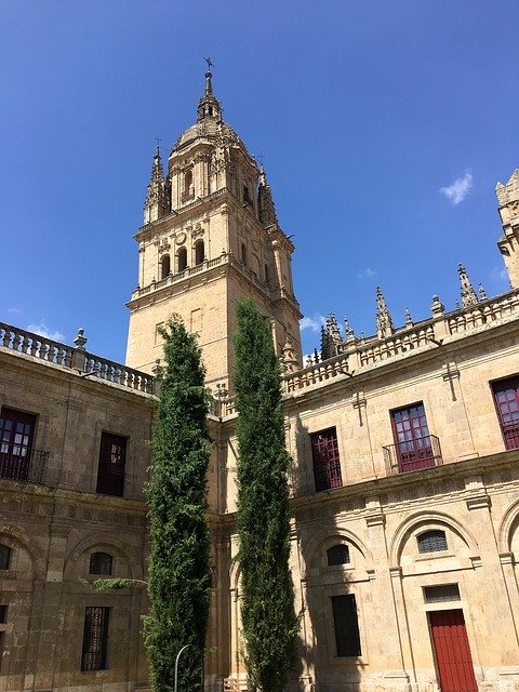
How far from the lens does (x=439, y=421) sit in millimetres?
16734

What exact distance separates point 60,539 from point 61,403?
158 inches

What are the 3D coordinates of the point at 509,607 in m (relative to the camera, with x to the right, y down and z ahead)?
(6.24, 6.51, 13.87)

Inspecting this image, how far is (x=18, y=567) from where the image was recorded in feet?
48.9

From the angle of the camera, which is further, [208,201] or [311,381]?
[208,201]

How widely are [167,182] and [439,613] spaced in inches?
1221

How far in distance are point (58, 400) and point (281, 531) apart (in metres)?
7.89

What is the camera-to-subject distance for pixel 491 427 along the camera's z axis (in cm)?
1573

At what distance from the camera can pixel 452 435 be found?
16.4m

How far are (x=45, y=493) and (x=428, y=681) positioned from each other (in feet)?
37.9

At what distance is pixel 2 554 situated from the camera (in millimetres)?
14812

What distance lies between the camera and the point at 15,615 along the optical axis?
47.2 feet

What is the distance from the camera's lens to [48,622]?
14859 millimetres

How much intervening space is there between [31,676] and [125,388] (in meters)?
8.64

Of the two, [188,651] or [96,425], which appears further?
[96,425]

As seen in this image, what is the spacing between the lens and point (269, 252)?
120 ft

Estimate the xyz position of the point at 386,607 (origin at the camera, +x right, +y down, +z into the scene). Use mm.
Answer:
(3609, 7418, 15805)

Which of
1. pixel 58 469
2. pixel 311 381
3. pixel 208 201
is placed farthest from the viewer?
pixel 208 201

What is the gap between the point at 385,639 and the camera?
51.1 feet

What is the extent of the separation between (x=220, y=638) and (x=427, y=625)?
23.5 feet

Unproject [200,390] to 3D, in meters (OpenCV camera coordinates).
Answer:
(-1.74, 1.32, 16.39)

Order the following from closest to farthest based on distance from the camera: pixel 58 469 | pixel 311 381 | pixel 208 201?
pixel 58 469 < pixel 311 381 < pixel 208 201

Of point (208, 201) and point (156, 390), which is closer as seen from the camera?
point (156, 390)
